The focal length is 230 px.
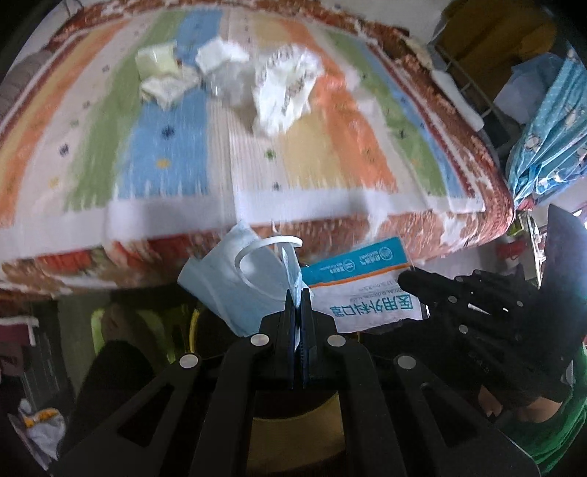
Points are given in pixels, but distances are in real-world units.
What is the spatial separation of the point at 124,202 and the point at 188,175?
8.6 centimetres

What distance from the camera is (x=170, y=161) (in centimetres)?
23.8

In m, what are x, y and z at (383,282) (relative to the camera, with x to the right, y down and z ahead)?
(0.071, 0.033, 0.174)

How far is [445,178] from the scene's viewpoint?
0.451 meters

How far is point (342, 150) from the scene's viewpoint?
340 millimetres

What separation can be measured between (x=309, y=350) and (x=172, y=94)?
14.18 inches

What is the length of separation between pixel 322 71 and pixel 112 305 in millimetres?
616

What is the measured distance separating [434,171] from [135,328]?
762mm

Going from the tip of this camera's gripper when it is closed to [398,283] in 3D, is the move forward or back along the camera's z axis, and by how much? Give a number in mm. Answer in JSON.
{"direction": "forward", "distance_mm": 35}

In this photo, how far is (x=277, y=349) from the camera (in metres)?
0.077

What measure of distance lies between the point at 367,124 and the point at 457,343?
43.2cm

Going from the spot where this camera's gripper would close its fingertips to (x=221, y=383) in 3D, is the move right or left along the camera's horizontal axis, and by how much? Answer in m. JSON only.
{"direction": "left", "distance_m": 0.023}

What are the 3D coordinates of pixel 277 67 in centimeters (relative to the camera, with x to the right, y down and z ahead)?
(-2.4, -21.9, 21.9)

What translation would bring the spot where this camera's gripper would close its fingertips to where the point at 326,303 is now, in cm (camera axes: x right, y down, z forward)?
(2.8, 2.2, 7.4)

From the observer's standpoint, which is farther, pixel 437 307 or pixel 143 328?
pixel 143 328

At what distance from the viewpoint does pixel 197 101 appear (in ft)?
0.917

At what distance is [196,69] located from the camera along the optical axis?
272 millimetres

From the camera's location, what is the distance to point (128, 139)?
0.222m

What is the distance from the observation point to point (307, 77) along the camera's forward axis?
9.43 inches

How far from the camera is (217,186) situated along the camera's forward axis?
250mm

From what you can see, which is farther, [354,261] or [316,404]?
[316,404]

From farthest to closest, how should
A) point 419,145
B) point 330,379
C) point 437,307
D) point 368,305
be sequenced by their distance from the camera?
point 419,145, point 368,305, point 437,307, point 330,379

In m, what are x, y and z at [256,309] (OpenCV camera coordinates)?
(-0.029, 0.048, 0.156)

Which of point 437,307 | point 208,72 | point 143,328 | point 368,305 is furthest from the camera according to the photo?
point 143,328

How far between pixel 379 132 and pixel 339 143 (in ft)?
0.449

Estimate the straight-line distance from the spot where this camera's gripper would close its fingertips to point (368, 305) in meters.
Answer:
0.086

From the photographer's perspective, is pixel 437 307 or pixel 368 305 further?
pixel 368 305
